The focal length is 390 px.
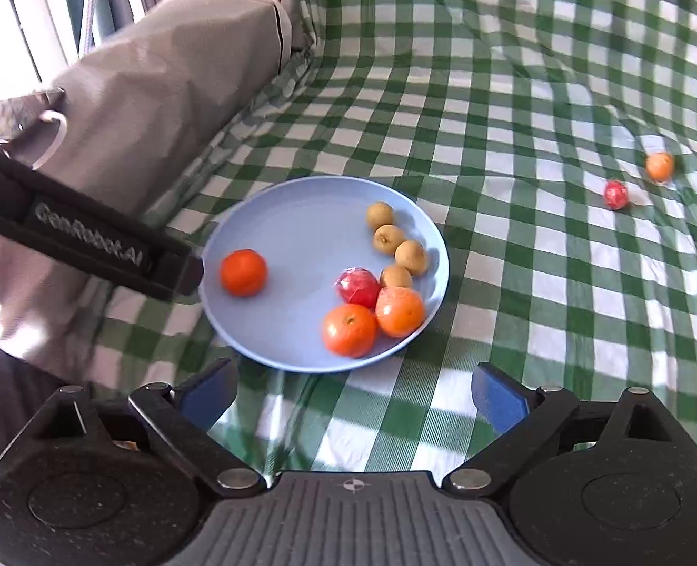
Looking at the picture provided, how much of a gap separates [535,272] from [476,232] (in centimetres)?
6.5

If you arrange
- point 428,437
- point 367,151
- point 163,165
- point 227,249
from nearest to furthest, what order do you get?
point 428,437
point 227,249
point 163,165
point 367,151

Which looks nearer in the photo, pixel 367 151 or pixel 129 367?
pixel 129 367

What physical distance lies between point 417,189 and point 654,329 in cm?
25.6

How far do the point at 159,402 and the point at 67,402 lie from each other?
0.97 inches

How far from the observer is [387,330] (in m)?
0.255

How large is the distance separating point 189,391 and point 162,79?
35.7 centimetres

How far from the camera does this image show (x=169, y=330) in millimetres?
285

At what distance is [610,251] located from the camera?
31.5cm

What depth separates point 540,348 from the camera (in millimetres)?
262

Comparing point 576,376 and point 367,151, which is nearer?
point 576,376

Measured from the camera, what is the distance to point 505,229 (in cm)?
33.8

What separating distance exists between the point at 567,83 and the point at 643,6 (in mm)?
217

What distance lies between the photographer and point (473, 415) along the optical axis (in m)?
0.238

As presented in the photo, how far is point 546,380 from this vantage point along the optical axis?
0.809ft

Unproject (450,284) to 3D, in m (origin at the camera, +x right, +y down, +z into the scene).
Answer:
(0.080, 0.001, 0.303)

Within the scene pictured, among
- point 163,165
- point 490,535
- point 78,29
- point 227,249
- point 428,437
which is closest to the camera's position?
point 490,535

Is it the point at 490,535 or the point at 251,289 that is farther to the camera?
the point at 251,289

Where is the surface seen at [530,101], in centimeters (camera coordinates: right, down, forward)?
(24.8, -24.5, 45.2)

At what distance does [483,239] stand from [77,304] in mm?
357

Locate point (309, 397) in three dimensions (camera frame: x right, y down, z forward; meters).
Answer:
(-0.026, 0.077, 0.255)

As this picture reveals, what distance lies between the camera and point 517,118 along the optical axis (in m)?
0.446

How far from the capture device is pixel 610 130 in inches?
15.92
